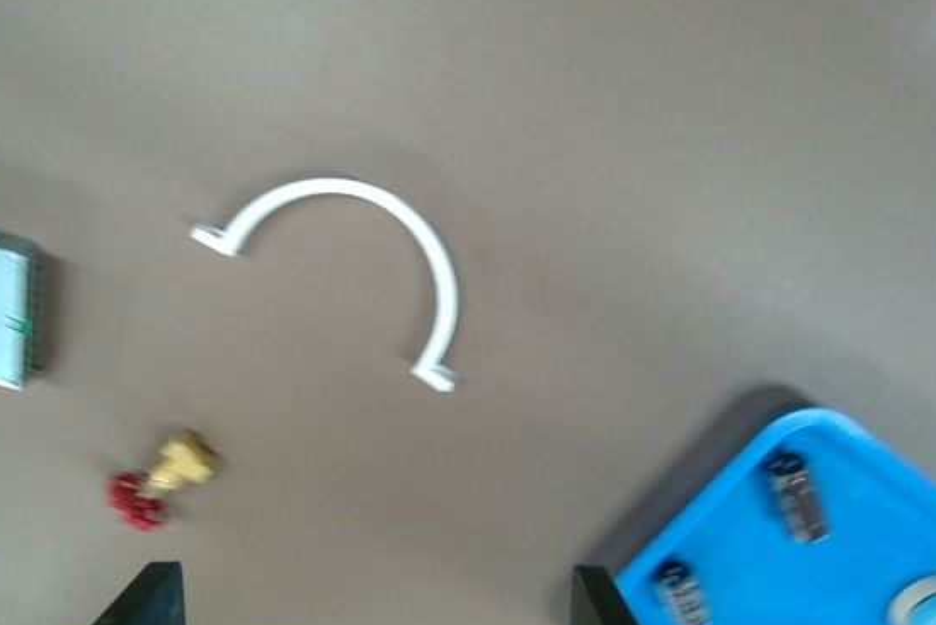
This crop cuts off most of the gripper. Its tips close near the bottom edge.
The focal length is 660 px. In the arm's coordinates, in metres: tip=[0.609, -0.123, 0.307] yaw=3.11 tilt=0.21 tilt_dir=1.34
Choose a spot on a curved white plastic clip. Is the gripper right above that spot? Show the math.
Curved white plastic clip: at (227, 240)
Spot straight below the gripper: (422, 312)
Gap right in the picture ≈ -0.125 m
Gap up in the picture ≈ 0.055 m
Picture right, in the arm's axes = (cos(yaw), sin(yaw)) = (cos(3.11), sin(3.11)) = (-1.000, 0.032)
Picture up, in the arm's axes = (-sin(yaw), cos(yaw)) = (-0.032, -1.000)
Move = gap right · picture right + gap up · picture up = -0.125 · (-1.000, 0.032) + 0.055 · (-0.032, -1.000) = (0.123, -0.059) m
New position = tip + move = (0.609, -0.123) + (0.123, -0.059) = (0.732, -0.182) m
Length of the move = √(0.123² + (-0.059)²) = 0.136 m
Lined up (within 0.02 m)? 0.136 ≥ 0.02, so no
